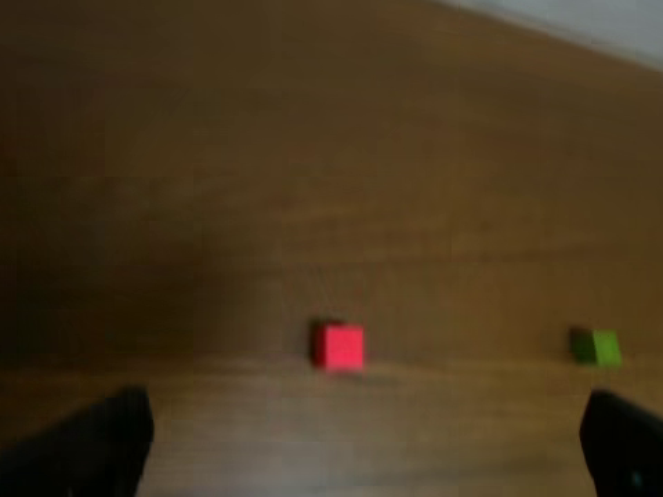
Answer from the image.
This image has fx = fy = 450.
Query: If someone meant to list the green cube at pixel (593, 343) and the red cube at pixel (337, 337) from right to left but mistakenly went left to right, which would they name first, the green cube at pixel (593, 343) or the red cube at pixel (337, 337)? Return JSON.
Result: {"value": "the red cube"}
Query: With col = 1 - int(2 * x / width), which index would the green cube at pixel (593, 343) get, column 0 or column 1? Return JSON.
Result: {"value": "column 0"}
